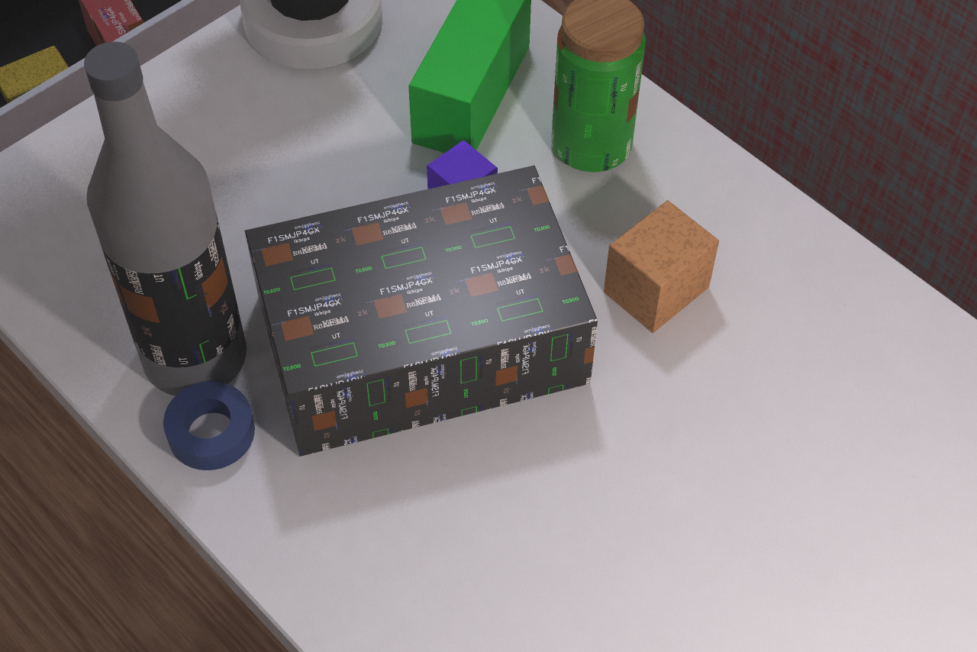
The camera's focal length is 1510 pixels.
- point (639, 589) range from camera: 99.8 cm
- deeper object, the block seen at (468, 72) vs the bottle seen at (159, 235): the block
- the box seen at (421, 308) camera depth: 102.3 cm
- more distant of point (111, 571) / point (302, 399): point (111, 571)
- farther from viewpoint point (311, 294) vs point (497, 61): point (497, 61)
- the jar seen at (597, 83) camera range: 110.7 cm
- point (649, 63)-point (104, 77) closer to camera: point (104, 77)
